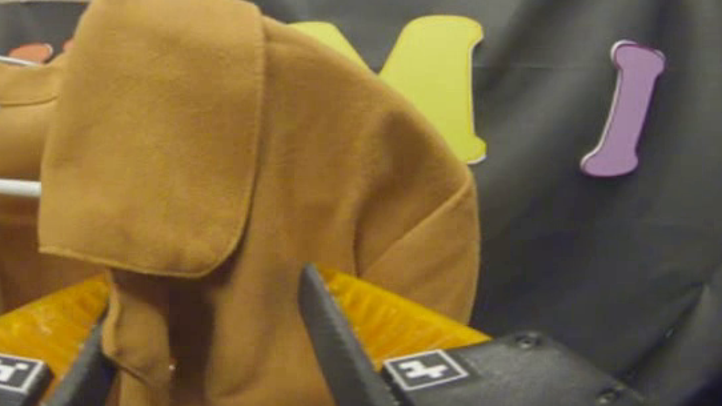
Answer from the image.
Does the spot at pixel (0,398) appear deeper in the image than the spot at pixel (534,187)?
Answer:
nope
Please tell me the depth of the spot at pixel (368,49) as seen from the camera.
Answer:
585 mm
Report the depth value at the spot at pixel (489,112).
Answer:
596 mm
